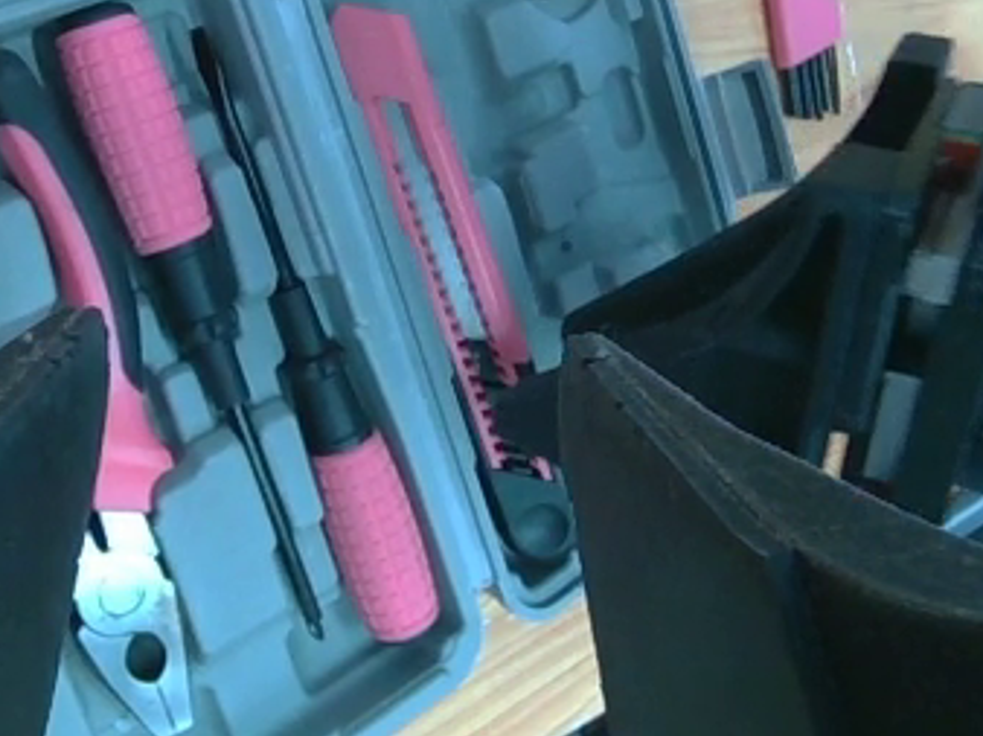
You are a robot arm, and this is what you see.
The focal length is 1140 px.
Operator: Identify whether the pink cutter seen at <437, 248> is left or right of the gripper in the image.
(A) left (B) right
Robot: (B) right
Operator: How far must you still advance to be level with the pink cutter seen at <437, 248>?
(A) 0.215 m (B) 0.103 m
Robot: (B) 0.103 m
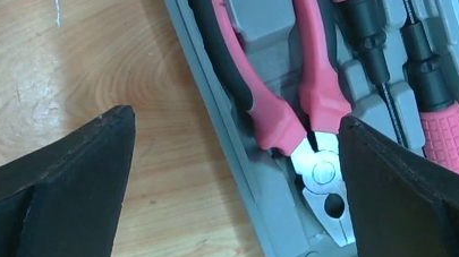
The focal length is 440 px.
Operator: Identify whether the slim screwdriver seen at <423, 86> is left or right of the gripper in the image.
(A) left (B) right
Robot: (B) right
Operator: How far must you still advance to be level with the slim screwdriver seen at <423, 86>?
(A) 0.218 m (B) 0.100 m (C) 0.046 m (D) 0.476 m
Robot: (C) 0.046 m
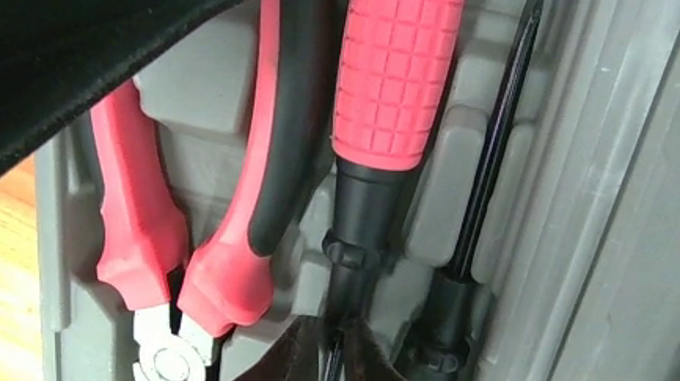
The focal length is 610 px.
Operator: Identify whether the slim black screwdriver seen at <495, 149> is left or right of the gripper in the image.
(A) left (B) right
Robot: (B) right
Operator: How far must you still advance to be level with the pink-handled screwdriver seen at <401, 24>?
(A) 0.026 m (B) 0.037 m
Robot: (A) 0.026 m
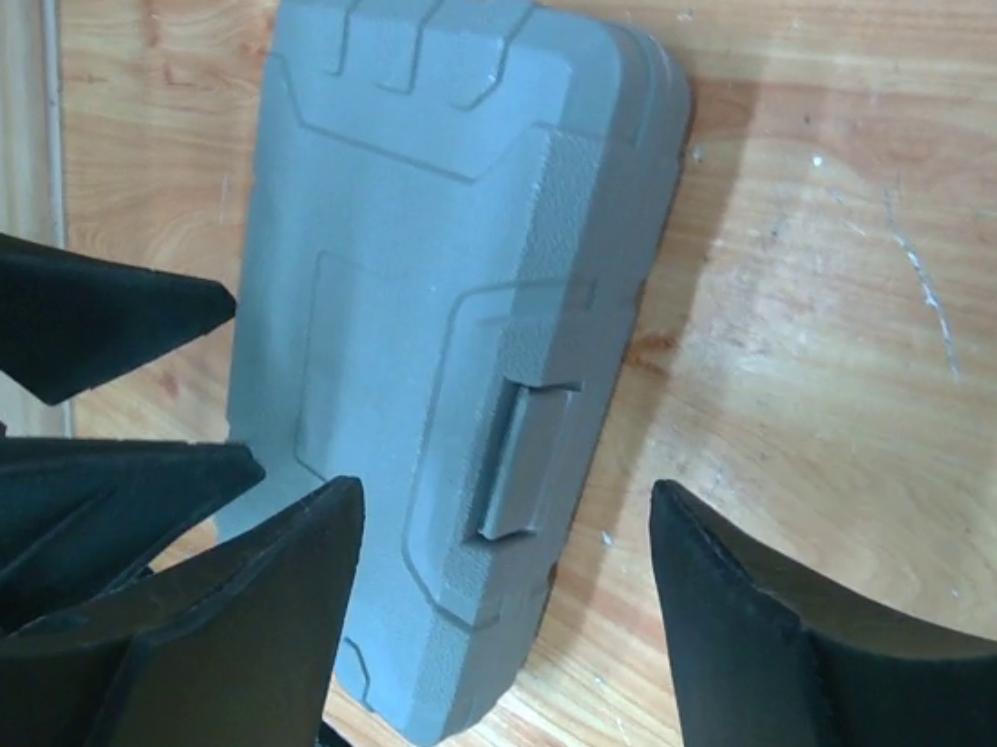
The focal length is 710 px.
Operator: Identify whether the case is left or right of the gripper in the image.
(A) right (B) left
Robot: (B) left
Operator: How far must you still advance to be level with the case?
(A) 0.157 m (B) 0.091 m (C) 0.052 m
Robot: (C) 0.052 m
